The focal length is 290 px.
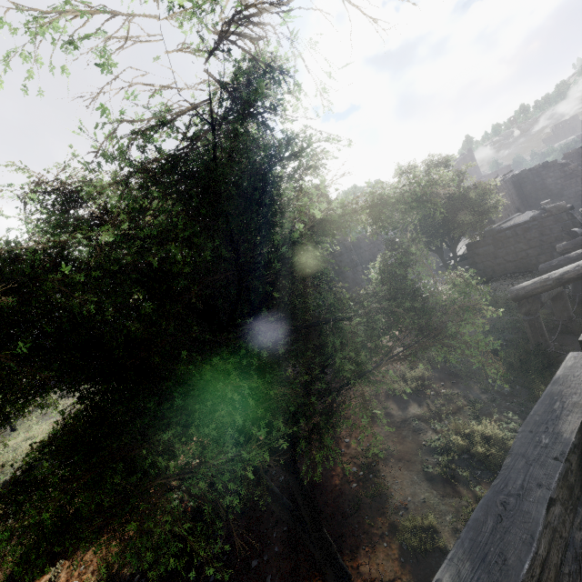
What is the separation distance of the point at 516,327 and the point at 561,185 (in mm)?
26253

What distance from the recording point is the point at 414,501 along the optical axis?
5570 mm

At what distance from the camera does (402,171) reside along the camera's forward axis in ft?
48.3

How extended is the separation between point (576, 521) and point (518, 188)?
3595 centimetres

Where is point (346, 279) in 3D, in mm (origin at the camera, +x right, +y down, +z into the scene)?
(3938, -814, 20828)

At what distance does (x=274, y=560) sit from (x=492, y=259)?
16.8 meters

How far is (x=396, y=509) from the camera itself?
18.1ft

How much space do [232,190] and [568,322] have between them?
11.9 metres

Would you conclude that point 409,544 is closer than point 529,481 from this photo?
No

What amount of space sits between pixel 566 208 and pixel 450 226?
4548 millimetres

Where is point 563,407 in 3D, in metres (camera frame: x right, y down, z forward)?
(2.63, 1.13, 2.81)

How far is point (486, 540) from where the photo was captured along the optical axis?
1.97 metres

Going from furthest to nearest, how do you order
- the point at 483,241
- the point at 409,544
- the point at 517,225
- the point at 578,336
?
1. the point at 483,241
2. the point at 517,225
3. the point at 578,336
4. the point at 409,544

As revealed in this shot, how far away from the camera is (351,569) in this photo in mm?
4840

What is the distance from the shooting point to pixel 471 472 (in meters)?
5.79

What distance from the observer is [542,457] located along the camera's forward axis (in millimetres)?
2371

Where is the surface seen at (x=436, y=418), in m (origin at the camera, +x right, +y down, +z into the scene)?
(3.57, 3.15, 7.17)

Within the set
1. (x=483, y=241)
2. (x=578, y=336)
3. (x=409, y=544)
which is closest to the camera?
(x=409, y=544)

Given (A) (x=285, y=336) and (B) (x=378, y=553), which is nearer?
(A) (x=285, y=336)

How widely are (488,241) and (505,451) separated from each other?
12958 millimetres

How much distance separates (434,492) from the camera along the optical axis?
563cm

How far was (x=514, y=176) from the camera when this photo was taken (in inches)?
1155
